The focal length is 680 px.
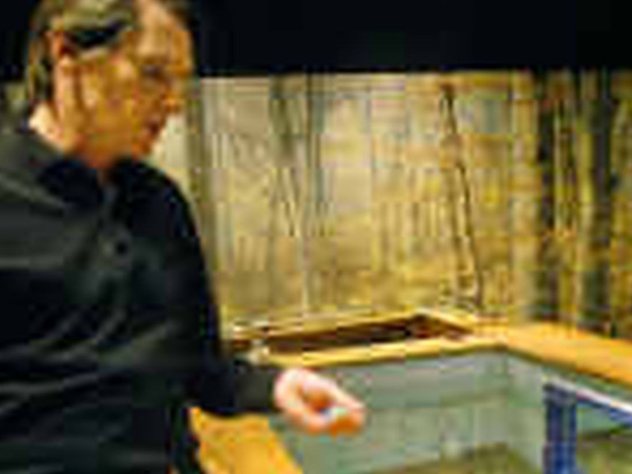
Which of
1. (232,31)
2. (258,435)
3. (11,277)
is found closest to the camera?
(11,277)

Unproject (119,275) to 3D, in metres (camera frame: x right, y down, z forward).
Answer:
(-0.24, 0.05, 0.95)

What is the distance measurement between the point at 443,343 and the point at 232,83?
210 centimetres

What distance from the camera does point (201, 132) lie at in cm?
450

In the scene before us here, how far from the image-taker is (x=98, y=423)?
91 cm

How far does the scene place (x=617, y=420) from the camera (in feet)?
11.6

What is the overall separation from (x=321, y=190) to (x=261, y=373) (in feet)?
11.3

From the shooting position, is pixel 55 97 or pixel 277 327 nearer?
pixel 55 97

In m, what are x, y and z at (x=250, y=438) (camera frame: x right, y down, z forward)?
(-0.23, 0.78, 2.78)

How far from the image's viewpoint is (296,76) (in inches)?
176

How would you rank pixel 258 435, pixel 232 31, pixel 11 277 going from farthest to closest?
pixel 232 31
pixel 258 435
pixel 11 277

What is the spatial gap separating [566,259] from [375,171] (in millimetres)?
1519

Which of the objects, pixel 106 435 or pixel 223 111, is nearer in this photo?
pixel 106 435

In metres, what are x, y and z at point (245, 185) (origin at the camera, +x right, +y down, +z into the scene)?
(-0.41, -0.33, 4.54)

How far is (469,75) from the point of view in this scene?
4.56 m

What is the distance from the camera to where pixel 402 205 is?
15.2ft

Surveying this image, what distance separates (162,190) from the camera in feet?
3.65

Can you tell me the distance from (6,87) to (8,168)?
362 cm

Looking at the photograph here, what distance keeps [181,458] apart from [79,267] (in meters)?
0.31

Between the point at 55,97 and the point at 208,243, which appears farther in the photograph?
the point at 208,243

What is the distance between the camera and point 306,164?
14.9ft

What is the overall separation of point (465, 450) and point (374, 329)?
1.05 meters

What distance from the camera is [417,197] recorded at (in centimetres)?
462
